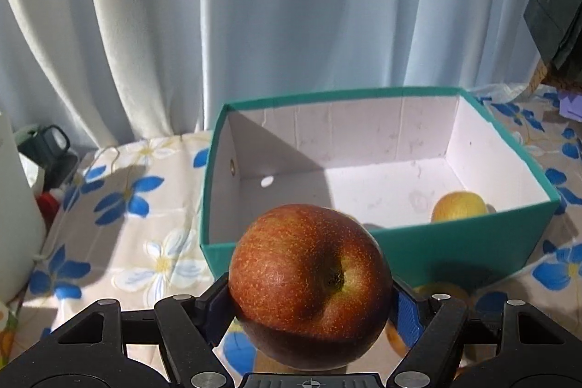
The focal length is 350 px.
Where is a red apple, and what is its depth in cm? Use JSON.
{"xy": [310, 276], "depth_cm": 10.8}
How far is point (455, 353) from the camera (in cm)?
7.2
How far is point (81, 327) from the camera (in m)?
0.075
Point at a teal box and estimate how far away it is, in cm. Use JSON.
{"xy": [379, 156], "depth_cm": 43.4}
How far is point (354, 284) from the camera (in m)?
0.112
